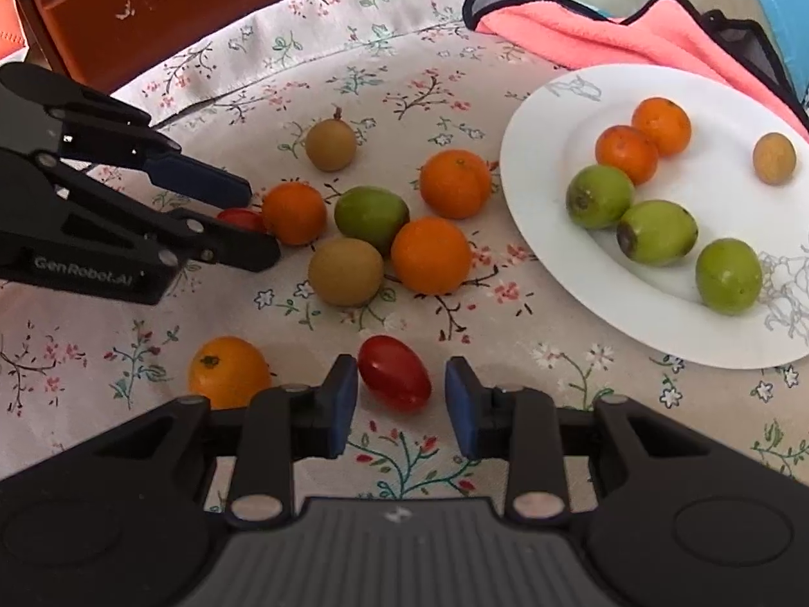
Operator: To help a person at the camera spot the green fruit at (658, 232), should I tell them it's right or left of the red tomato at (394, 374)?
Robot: right
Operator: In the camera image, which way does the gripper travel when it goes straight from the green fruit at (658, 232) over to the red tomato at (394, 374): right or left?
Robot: left
